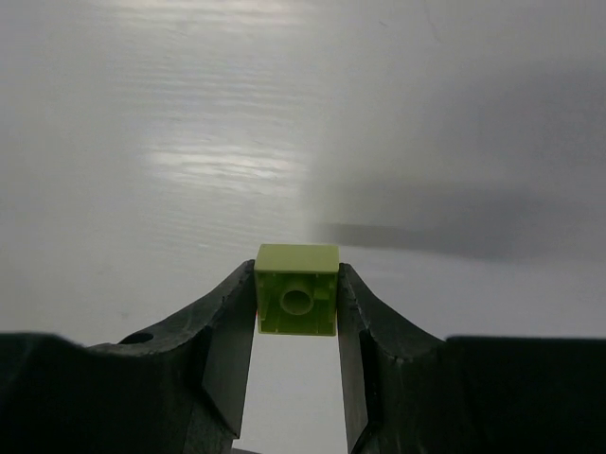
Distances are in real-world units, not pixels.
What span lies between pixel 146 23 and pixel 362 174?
11.7 centimetres

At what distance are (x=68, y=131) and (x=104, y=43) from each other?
0.166 ft

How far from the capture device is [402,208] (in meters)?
0.18

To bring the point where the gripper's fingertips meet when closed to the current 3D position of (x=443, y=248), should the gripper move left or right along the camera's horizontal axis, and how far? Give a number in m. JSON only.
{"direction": "right", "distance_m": 0.071}

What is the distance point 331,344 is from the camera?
219 millimetres

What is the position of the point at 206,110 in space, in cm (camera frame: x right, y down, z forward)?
(-4.8, -5.4, 17.3)

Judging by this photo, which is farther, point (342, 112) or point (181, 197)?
point (181, 197)

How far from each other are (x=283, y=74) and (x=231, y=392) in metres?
0.13

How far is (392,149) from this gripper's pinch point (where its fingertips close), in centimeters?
7.0

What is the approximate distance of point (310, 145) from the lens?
0.567 feet

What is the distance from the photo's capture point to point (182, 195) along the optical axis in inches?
7.61

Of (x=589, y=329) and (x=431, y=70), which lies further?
(x=589, y=329)

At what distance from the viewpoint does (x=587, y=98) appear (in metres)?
0.15

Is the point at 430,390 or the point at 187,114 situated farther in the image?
the point at 187,114

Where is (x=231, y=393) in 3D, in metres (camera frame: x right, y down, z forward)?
(-0.022, 0.046, 0.101)

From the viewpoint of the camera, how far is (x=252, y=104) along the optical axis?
16.9cm

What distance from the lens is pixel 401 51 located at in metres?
0.15

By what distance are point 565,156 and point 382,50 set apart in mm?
91

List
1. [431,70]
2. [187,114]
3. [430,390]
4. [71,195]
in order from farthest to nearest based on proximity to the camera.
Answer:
[71,195], [187,114], [431,70], [430,390]

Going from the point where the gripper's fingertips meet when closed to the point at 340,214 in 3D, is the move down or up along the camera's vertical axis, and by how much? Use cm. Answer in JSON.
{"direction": "up", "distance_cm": 2.4}

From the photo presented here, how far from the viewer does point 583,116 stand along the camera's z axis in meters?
0.15

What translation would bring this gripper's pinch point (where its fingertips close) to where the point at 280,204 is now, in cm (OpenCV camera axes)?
(-1.0, -2.9, 3.8)

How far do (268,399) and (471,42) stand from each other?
0.760 ft

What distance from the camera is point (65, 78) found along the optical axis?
177 mm

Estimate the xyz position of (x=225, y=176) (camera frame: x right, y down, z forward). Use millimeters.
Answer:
(-42, -24, 185)

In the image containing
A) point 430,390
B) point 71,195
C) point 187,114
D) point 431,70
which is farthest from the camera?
point 71,195

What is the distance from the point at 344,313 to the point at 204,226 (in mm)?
115
